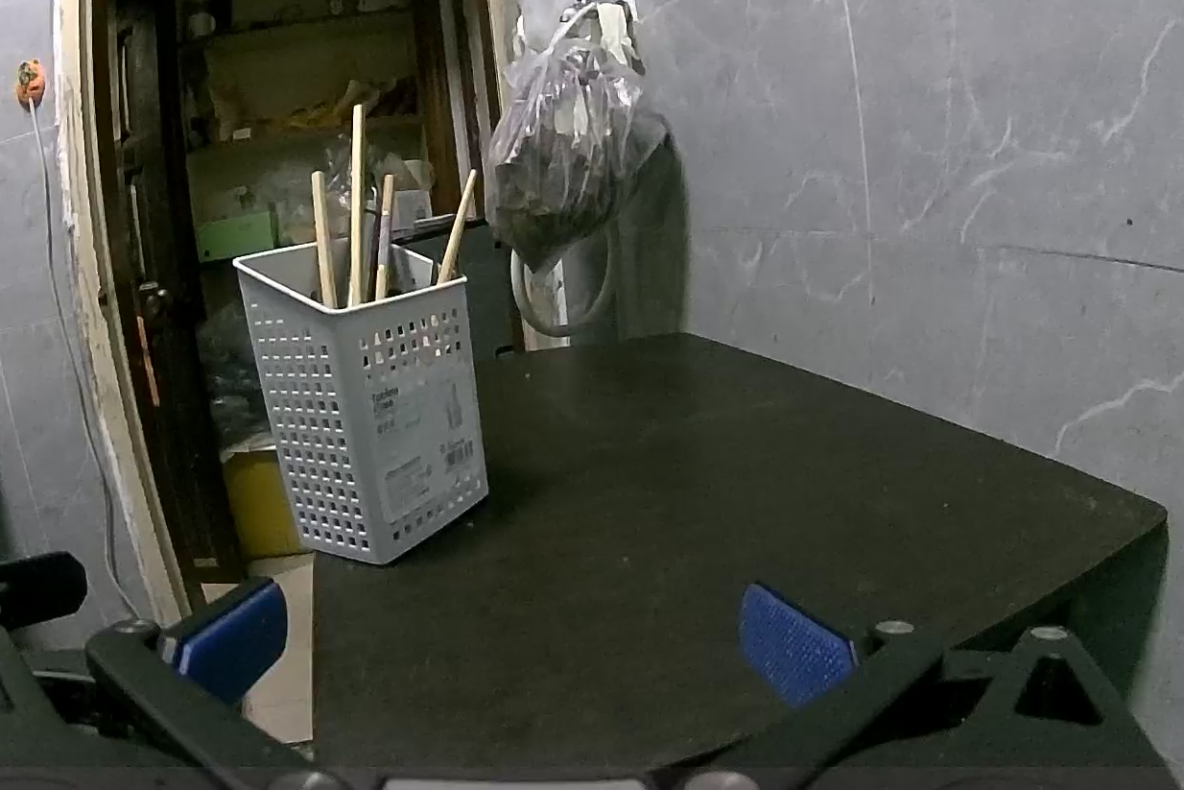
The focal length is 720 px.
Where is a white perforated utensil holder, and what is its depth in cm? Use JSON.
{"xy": [368, 393], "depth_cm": 36.2}
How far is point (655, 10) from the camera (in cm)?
82.5
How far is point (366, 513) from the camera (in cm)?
37.4
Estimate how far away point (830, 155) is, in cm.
58.0
